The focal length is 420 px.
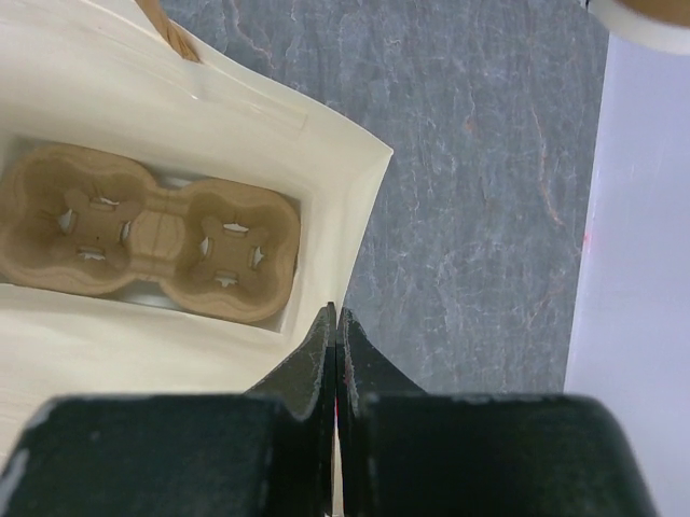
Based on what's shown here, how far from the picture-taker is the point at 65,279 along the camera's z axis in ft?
0.964

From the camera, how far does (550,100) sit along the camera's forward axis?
24.22 inches

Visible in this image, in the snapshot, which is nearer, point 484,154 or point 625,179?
point 484,154

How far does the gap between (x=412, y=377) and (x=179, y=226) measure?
1.073 feet

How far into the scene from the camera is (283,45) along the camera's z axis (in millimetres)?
427

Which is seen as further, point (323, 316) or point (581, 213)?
point (581, 213)

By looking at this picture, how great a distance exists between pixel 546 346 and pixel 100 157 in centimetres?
60.3

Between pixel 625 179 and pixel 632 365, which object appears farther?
pixel 625 179

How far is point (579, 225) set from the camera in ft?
2.126

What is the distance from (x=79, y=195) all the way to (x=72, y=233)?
28mm

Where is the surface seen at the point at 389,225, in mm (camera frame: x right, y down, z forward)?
(54, -39, 489)

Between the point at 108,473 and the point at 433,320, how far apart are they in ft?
1.670

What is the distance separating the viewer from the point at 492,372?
56.6 cm

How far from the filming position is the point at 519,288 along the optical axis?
58.8 centimetres

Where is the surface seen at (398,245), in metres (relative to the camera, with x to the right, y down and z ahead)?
(0.065, -0.017, 0.495)

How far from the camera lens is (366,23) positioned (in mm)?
471

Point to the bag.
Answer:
(129,366)

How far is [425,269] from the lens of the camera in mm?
513
